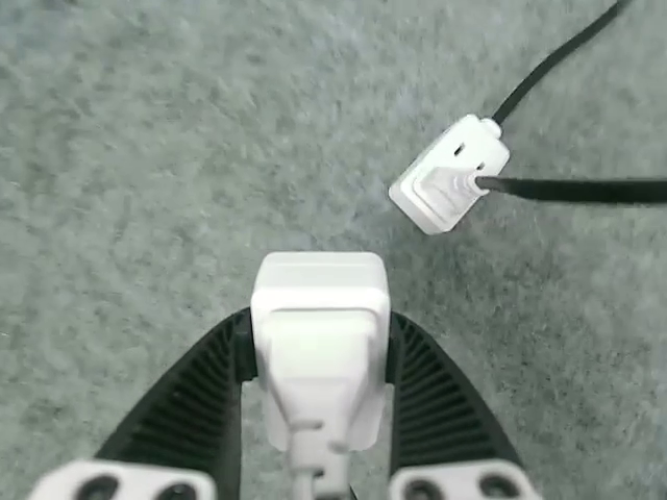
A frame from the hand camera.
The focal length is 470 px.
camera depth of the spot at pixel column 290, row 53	8.3 inches
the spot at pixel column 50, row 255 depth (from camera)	7.6 inches
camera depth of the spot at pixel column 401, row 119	8.5 inches
